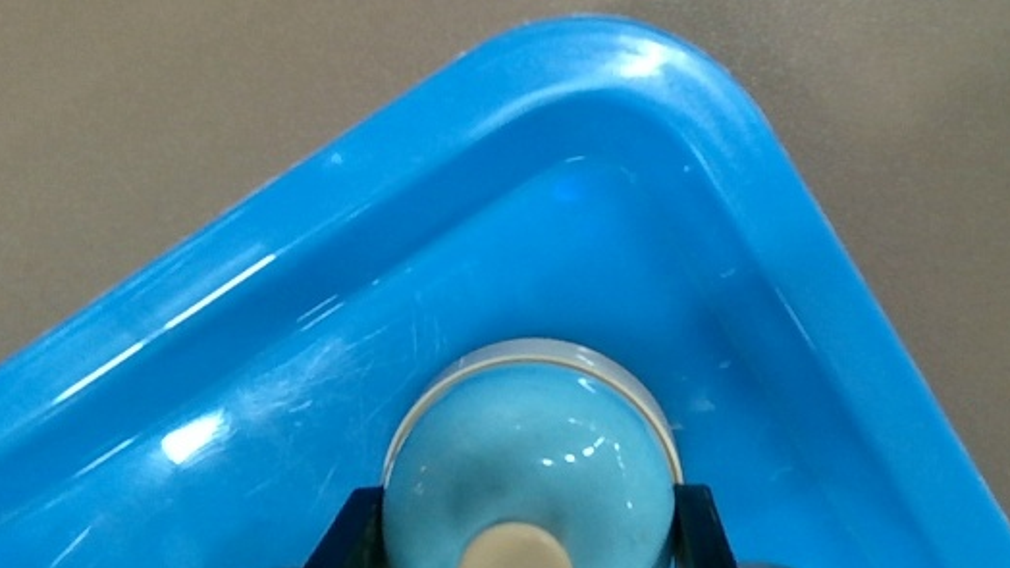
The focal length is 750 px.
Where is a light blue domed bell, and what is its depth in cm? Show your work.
Location: (525, 503)
Edge pixels: (385, 484), (671, 523)
Apparent span = √((671 - 385)² + (523 - 484)²) = 289 px
Real span ≈ 5.4 cm
Distance from the camera = focal length × real span / apparent span = 750 × 5.4 / 289 = 14.0 cm
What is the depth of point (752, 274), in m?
0.140
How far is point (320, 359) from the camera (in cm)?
16.7
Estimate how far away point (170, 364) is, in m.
0.146
